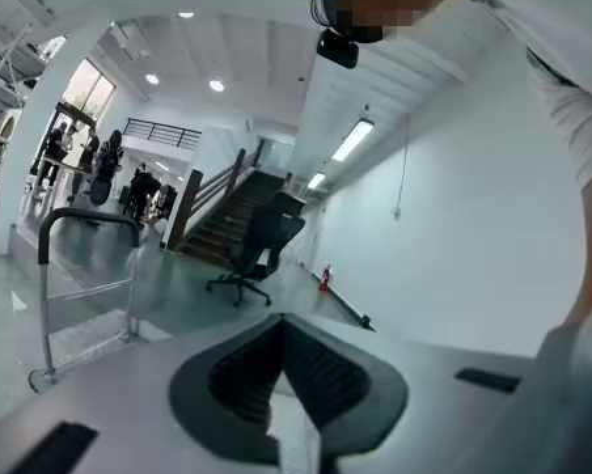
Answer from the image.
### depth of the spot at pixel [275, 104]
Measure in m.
5.99 m.

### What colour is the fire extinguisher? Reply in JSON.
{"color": "red"}

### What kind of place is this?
A large indoor hall

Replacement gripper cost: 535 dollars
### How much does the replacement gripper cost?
The replacement gripper costs 535 dollars.

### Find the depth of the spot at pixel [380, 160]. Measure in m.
2.71 m.

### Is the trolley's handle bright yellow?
No, the trolley's handle is black.

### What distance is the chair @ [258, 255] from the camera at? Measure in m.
1.71 m.

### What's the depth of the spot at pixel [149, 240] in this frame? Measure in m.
2.74 m.

